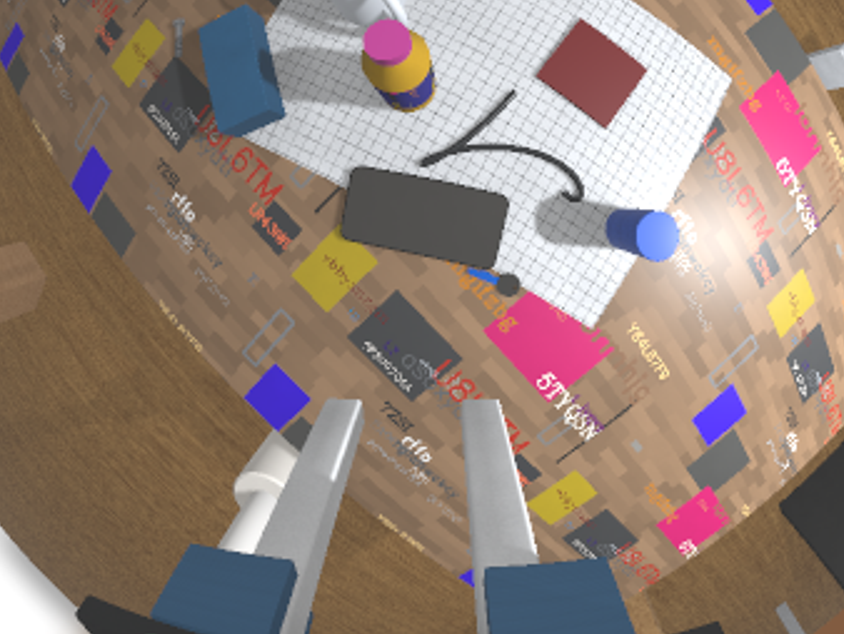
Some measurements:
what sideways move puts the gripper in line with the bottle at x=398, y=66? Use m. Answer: Left 0.018 m
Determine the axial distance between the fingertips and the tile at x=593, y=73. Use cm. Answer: Approx. 25.5 cm
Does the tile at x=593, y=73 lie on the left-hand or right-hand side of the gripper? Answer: Right
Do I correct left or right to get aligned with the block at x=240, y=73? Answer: Left
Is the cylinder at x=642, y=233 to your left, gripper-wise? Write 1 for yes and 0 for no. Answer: 0
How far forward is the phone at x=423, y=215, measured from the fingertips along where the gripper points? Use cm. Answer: Approx. 25.4 cm
